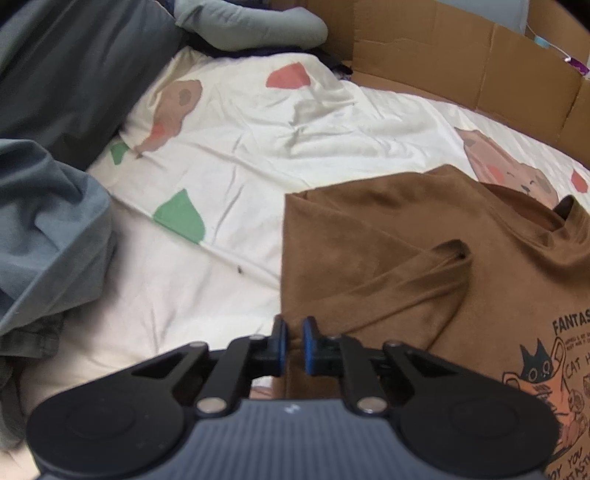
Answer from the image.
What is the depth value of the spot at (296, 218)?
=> 21.8cm
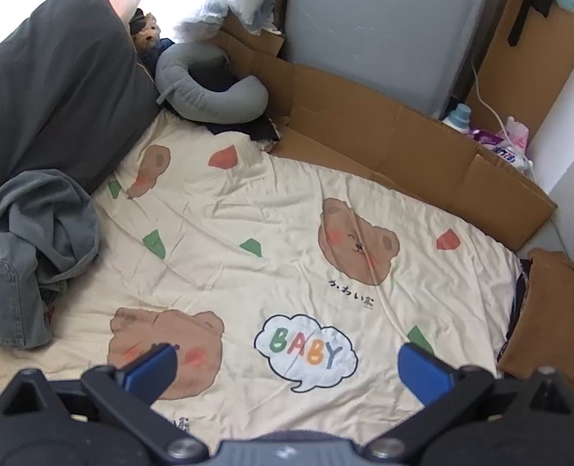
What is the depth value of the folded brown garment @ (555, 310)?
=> 53.7cm
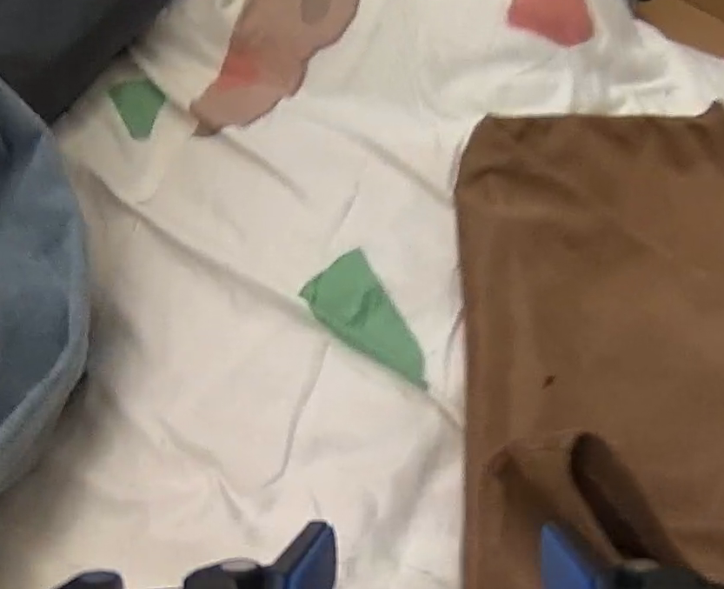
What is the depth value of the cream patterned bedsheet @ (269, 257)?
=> 30.1cm
